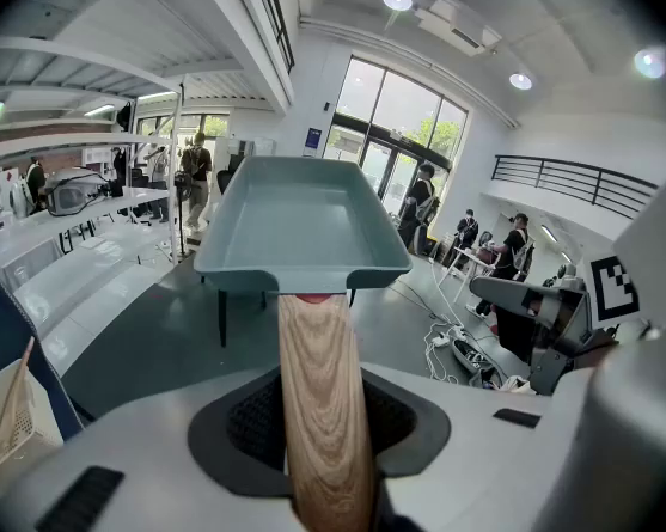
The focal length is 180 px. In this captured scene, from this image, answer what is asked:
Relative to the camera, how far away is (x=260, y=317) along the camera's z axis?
4.094 feet

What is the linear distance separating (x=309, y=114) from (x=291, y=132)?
0.59 meters

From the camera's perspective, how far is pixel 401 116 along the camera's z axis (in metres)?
3.69

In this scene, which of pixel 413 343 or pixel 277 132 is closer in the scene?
pixel 413 343

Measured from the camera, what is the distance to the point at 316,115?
11.267 ft

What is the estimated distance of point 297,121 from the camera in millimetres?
3444

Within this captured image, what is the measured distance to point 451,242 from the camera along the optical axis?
14.408ft

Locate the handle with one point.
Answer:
(319, 410)

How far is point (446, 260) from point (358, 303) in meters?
3.94

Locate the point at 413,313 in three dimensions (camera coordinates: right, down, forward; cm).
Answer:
(92.2, 54.2, 193.7)

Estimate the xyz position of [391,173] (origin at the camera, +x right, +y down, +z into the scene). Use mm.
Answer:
(1541, -2412, 4355)

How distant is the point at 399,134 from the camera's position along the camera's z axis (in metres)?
3.90

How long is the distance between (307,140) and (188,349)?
4.45 m

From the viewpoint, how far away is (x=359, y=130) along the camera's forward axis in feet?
12.62

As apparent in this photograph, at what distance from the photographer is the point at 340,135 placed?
152.85 inches

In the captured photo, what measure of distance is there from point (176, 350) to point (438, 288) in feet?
11.36

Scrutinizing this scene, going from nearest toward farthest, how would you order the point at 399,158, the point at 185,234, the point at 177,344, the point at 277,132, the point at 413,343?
the point at 177,344, the point at 413,343, the point at 185,234, the point at 277,132, the point at 399,158

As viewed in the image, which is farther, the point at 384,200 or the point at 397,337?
the point at 384,200

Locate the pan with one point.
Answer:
[300, 225]
